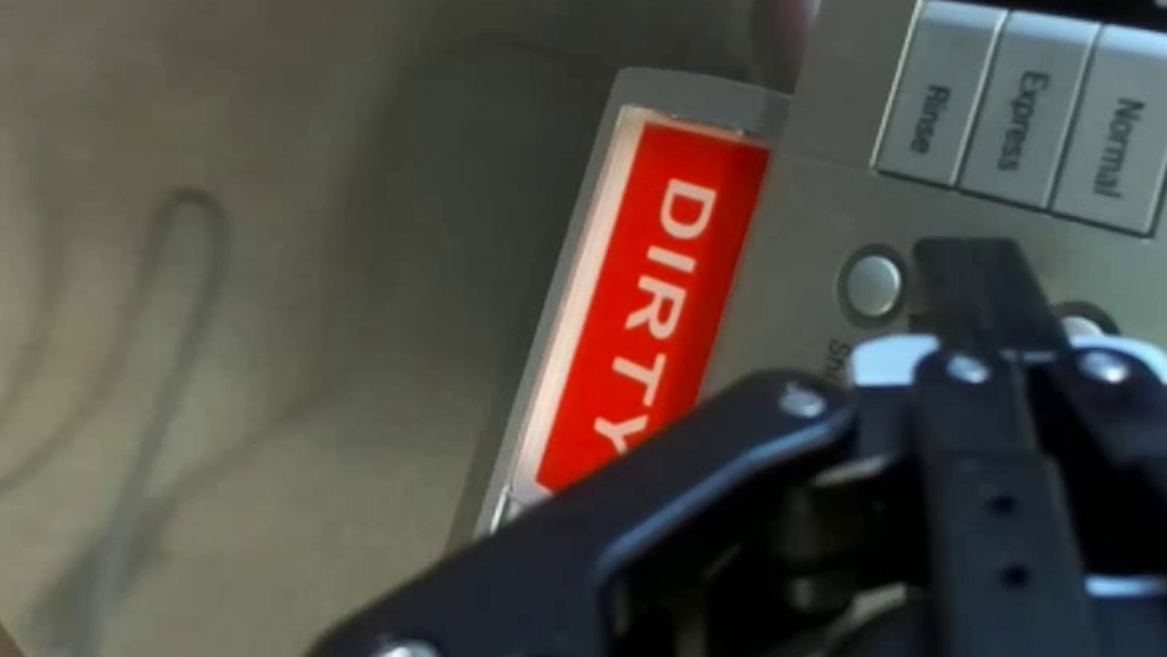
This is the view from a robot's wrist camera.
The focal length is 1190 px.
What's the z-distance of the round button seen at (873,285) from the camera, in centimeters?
19.4 cm
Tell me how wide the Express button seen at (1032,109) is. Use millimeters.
14 mm
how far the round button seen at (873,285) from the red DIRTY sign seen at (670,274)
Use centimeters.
5.2 cm
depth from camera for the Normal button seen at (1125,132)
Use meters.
0.177 m
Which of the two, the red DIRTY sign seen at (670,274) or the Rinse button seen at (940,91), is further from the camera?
the red DIRTY sign
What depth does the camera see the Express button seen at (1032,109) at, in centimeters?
18.5 cm
